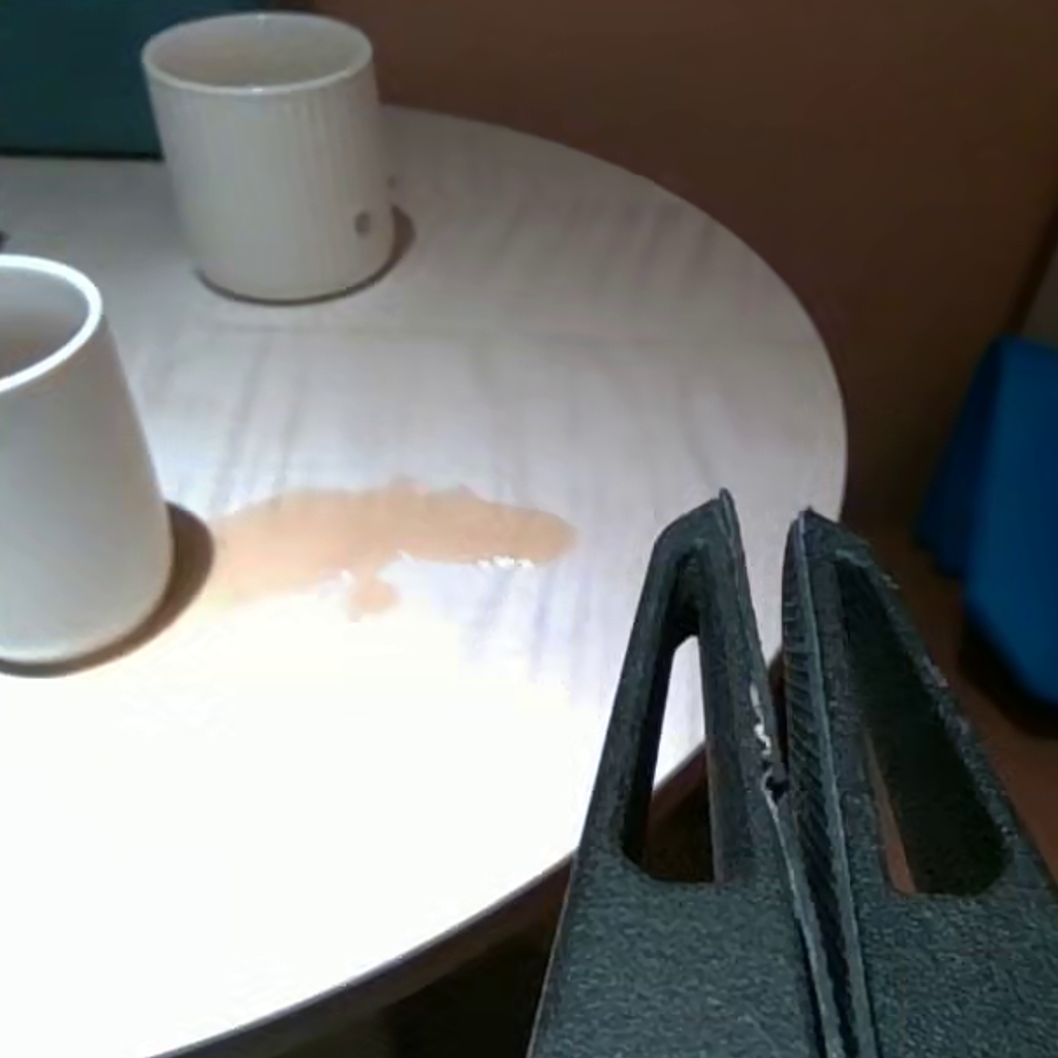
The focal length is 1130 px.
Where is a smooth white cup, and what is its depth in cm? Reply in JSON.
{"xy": [266, 149], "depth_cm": 44.5}
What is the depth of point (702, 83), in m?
0.700
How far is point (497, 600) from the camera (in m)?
0.362
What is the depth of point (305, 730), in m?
0.322
